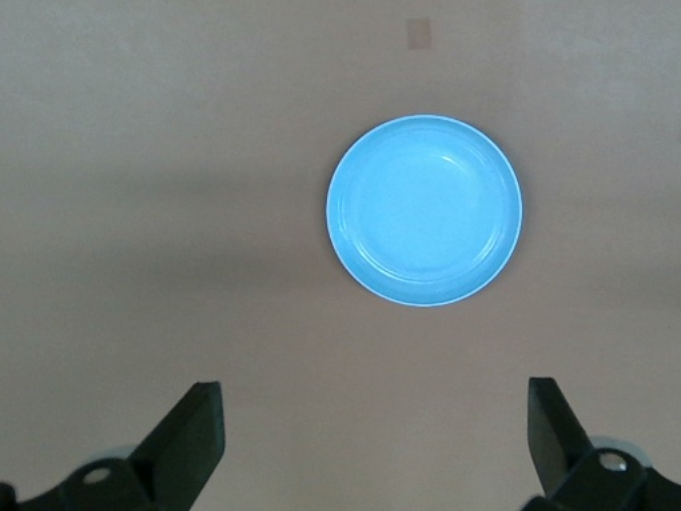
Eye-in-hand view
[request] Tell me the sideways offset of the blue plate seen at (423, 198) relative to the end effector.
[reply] Maybe 0.9 in right.
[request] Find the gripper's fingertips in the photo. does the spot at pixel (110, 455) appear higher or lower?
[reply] In the photo, the spot at pixel (110, 455) appears lower than the gripper's fingertips.
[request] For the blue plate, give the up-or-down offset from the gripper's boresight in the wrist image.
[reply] Move 1.1 in up.
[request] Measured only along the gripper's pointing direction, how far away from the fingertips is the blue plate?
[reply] 15.1 in.
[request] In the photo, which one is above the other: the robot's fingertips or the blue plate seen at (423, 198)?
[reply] In the photo, the blue plate seen at (423, 198) is above the robot's fingertips.
